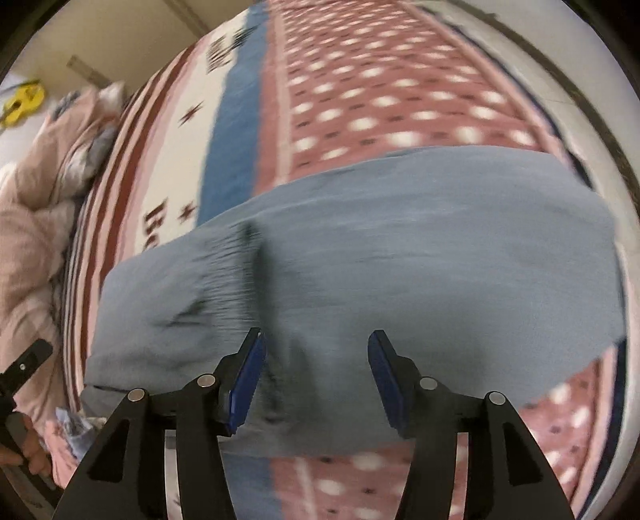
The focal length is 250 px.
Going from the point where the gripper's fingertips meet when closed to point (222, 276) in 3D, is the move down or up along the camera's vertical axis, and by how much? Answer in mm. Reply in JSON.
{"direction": "up", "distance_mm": 34}

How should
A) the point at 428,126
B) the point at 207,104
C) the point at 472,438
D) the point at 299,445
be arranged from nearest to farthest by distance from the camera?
the point at 472,438
the point at 299,445
the point at 428,126
the point at 207,104

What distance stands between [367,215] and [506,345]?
12.5 cm

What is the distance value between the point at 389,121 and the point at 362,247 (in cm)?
12.4

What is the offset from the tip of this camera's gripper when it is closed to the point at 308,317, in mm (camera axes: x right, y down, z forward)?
(-5, -7, 36)

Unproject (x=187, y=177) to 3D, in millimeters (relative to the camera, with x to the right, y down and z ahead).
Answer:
(-159, -120, 266)

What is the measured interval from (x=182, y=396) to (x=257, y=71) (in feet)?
1.361

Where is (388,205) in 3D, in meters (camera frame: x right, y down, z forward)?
(0.051, -0.046, 0.159)

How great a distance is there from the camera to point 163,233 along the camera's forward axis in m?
0.261

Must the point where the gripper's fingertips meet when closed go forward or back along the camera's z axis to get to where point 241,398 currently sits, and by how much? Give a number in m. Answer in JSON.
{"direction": "back", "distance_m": 0.054}

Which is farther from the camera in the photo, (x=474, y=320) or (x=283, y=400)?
(x=283, y=400)

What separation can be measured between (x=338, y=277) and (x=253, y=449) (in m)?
0.141

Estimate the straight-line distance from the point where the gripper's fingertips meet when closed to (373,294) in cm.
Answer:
4.9

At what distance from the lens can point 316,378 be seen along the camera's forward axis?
15.2cm

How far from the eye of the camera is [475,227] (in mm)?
135

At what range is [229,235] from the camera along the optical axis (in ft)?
0.546

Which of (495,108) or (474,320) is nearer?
(474,320)

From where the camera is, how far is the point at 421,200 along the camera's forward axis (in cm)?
15.3

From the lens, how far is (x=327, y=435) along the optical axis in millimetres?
140

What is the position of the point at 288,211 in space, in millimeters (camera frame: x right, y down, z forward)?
(-19, -45, 176)

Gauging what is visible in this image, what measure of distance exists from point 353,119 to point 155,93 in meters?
0.708

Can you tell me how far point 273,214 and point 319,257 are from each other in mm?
49

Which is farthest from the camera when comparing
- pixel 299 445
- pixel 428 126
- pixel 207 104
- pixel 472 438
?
pixel 207 104

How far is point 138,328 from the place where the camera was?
0.576 feet

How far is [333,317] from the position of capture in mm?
159

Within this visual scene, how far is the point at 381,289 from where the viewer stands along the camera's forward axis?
152 mm

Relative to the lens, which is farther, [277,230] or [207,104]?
[207,104]
